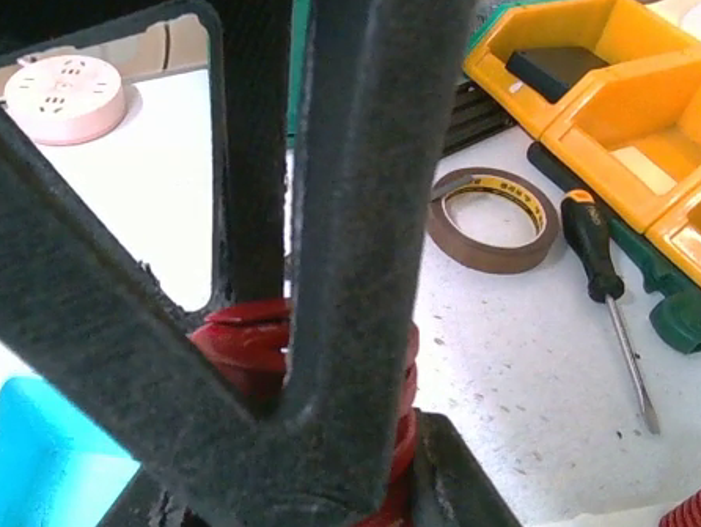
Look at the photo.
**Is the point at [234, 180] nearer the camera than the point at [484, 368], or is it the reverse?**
the point at [234, 180]

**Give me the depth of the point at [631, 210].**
around 47.4 centimeters

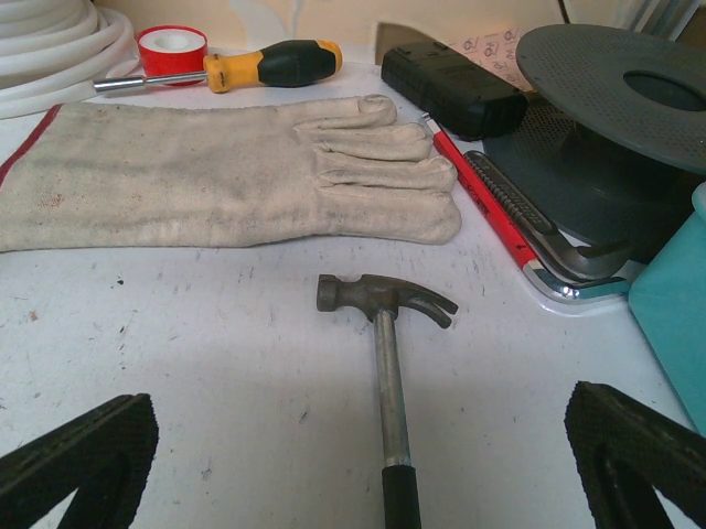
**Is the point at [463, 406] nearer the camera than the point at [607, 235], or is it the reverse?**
the point at [463, 406]

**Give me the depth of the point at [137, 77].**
around 30.1 centimeters

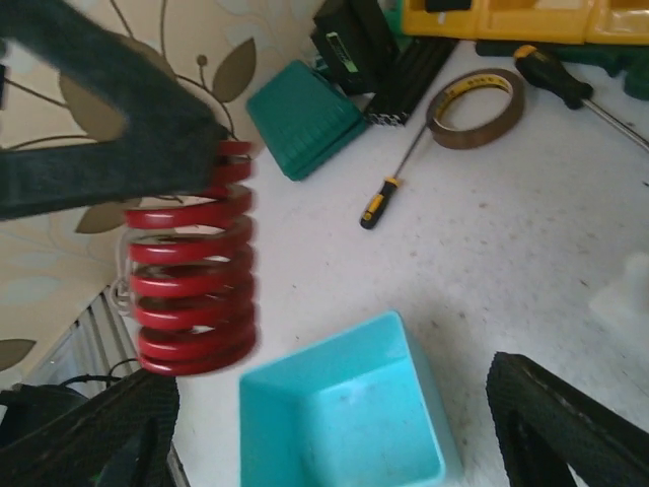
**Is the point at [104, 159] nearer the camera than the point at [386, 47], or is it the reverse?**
the point at [104, 159]

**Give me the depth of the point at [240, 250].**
around 8.8 centimeters

